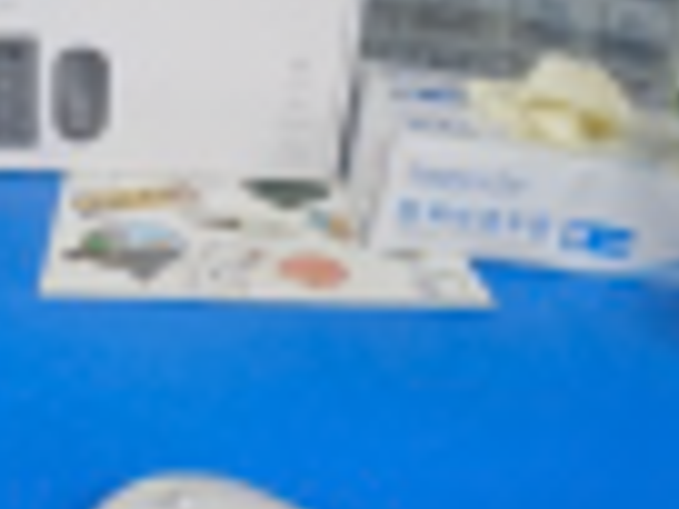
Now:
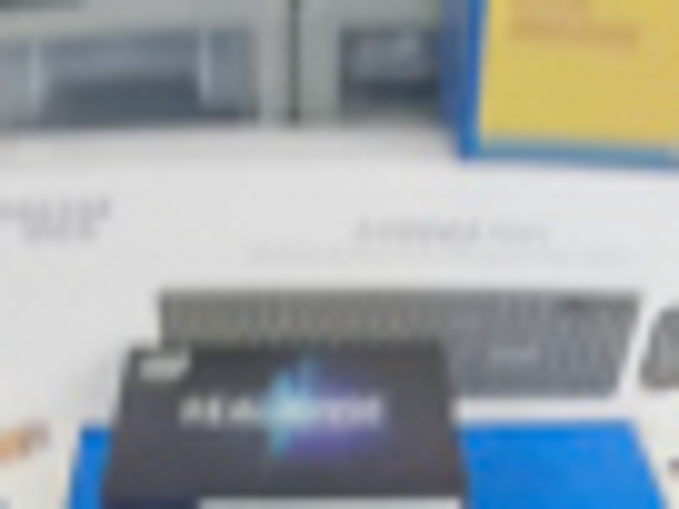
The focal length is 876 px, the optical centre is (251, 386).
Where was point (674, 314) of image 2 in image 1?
[74, 56]
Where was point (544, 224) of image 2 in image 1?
out of view
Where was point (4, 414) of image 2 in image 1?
out of view
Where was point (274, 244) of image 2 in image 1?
out of view
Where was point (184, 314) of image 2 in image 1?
out of view
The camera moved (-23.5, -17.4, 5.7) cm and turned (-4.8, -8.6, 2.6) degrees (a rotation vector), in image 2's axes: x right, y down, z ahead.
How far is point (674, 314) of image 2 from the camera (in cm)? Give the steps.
Same point in image 1: (74, 56)
Lens distortion: too large to triangulate
Depth ≈ 37.3 cm
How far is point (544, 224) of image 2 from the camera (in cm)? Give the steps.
Same point in image 1: out of view, so can't triangulate
Depth ≈ 34.9 cm
